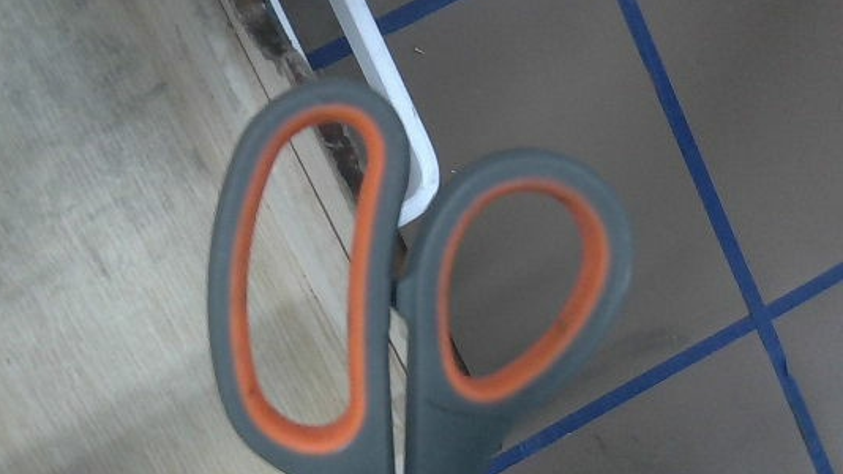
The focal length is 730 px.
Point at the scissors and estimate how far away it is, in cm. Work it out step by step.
Pixel: (378, 337)
Endpoints: (210, 280), (507, 429)
Apparent span = √((507 − 210)² + (429 − 280)²) = 332 px
True span ≈ 6.4 cm
Distance from the camera = focal length × true span / apparent span = 730 × 6.4 / 332 = 14.1 cm
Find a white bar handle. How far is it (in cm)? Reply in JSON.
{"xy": [389, 78], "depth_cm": 25.3}
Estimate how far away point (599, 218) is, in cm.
14.0
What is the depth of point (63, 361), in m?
0.264
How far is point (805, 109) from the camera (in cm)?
41.6
